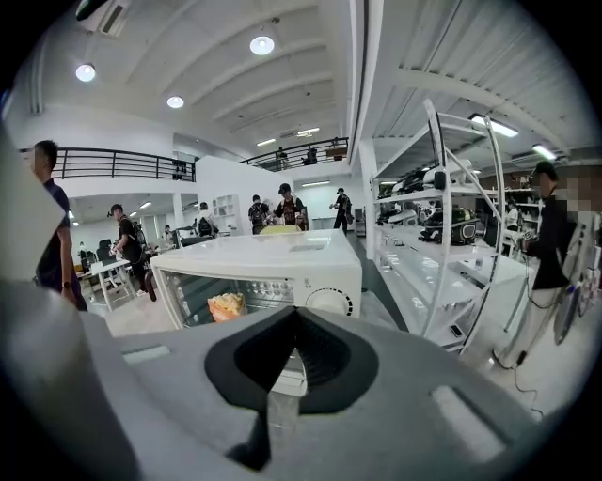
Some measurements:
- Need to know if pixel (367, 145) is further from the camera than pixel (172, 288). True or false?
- True
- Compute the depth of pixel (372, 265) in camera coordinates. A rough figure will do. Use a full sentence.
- Pixel (372, 265) has a depth from the camera of 8 ft.
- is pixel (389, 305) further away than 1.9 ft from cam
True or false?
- True
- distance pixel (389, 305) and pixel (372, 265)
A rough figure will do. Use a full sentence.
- A string stretched from pixel (389, 305) to pixel (372, 265) would measure 4 ft.
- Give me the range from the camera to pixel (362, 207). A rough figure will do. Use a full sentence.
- Pixel (362, 207) appears at a camera distance of 17 ft.
